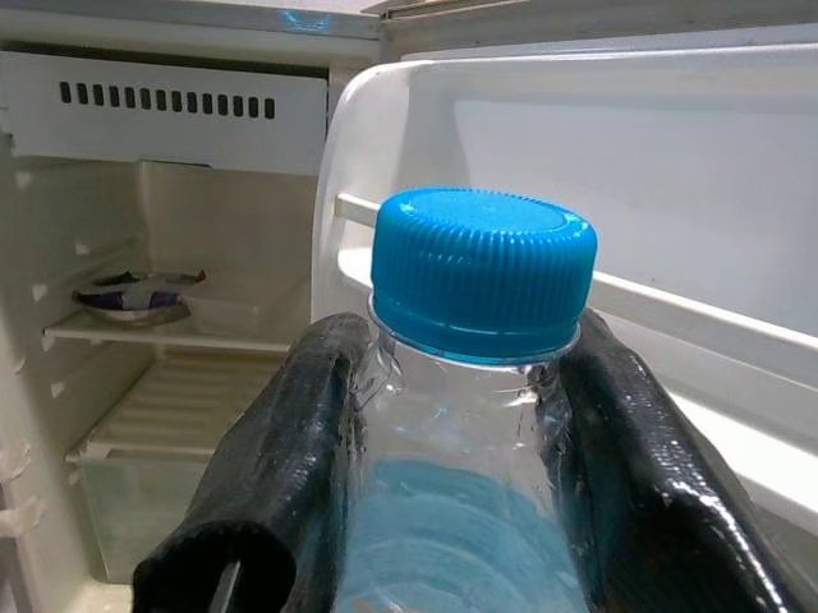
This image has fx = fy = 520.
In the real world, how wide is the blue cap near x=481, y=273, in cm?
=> Approx. 3.0 centimetres
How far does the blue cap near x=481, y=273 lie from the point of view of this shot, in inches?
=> Approx. 2.5 inches
